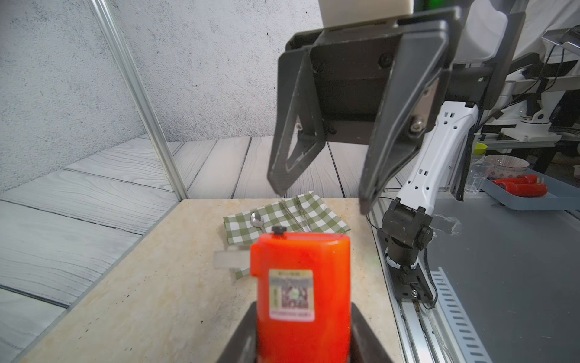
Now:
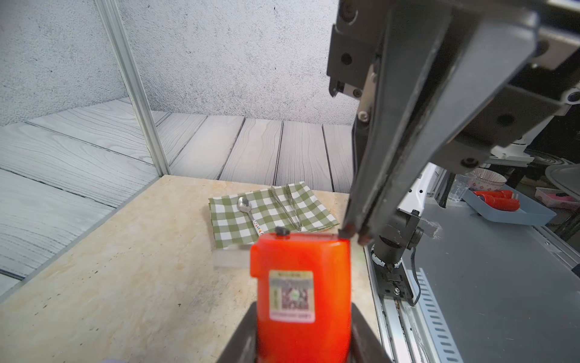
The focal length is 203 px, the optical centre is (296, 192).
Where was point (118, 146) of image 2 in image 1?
[141, 178]
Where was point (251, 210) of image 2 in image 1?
[264, 224]
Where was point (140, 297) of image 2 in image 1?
[167, 316]
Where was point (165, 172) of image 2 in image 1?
[184, 197]
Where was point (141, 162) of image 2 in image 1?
[162, 190]
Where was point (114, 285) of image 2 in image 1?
[144, 307]
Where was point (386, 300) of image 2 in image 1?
[404, 304]
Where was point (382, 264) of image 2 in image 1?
[398, 266]
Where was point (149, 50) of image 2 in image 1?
[161, 89]
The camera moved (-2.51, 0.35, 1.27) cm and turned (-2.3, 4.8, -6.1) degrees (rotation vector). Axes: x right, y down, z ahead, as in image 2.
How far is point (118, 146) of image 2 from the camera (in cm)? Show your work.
Same point in image 1: (141, 178)
Lens distortion: small
Without the rotation = (141, 178) rotated by (2.3, -4.8, 6.1) degrees = (114, 150)
Disparity in x = 114 - 118 = -4 px, too small to triangulate
Estimated depth ≈ 59.5 cm
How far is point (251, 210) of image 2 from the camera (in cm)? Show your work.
Same point in image 1: (264, 224)
Lens distortion: small
Without the rotation = (264, 224) rotated by (2.3, -4.8, 6.1) degrees = (244, 212)
Disparity in x = 244 - 251 = -7 px, too small to triangulate
Estimated depth ≈ 56.6 cm
